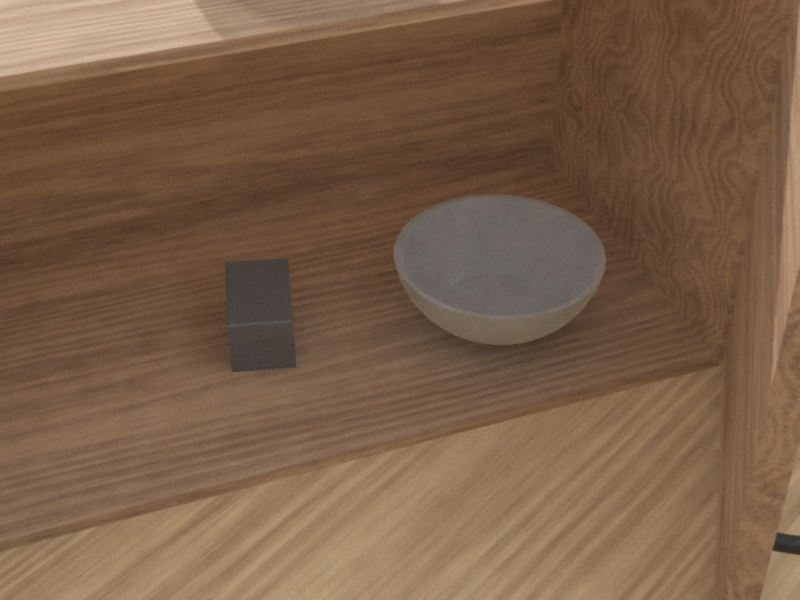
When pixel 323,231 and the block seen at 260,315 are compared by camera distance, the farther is pixel 323,231.
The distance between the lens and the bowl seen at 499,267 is 75.7 cm.
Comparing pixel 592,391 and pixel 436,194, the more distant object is pixel 436,194.
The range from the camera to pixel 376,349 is 71.1 cm.
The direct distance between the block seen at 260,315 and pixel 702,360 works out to 23.2 cm.
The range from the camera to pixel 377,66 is 77.1 cm.
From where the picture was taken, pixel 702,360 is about 70.4 cm away.
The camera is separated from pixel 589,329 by 72.4 cm.
